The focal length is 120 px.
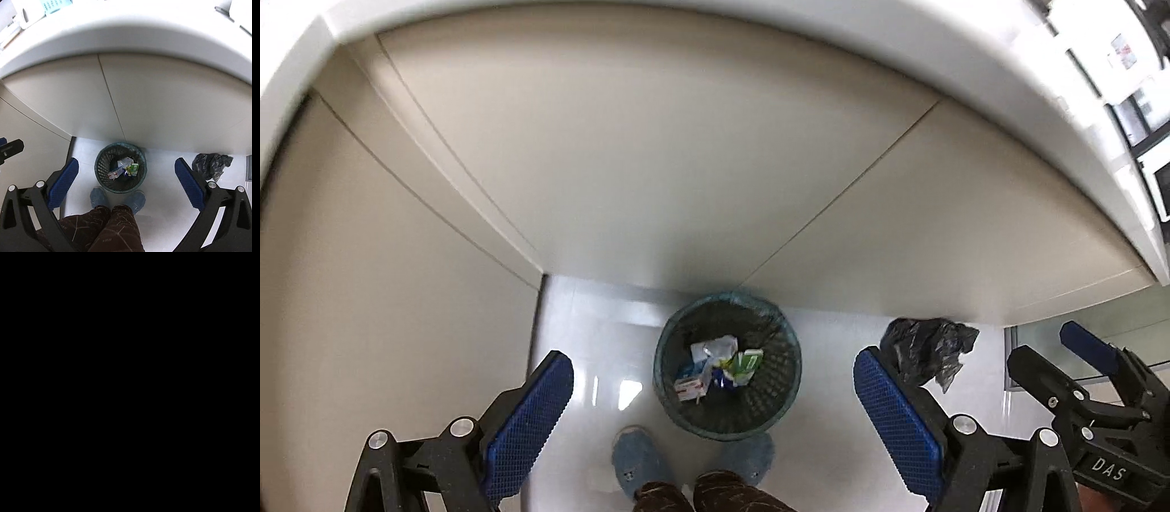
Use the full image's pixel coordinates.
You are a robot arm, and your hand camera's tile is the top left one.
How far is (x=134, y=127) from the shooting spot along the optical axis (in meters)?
0.43

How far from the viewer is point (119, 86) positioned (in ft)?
0.74

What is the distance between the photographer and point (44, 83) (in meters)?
0.23

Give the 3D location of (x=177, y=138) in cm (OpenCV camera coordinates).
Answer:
(21.7, 5.3, 47.4)

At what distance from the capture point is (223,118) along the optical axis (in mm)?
243

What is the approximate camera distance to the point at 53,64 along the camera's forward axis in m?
0.17

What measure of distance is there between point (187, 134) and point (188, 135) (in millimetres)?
12

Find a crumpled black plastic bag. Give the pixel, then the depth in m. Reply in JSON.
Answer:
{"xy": [212, 165], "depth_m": 0.616}

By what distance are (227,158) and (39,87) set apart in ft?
3.66

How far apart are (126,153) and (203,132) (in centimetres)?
45.2

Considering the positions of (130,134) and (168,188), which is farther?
(168,188)

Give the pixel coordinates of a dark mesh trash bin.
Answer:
(101, 170)

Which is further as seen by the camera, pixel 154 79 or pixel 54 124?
pixel 54 124

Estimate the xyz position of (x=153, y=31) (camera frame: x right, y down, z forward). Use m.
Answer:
(0.029, -0.099, 0.095)

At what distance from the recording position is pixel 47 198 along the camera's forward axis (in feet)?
0.18

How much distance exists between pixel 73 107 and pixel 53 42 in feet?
0.84

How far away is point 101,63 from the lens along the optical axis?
0.17 meters

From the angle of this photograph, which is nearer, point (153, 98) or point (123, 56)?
point (123, 56)

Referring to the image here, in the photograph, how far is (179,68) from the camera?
14.9 cm
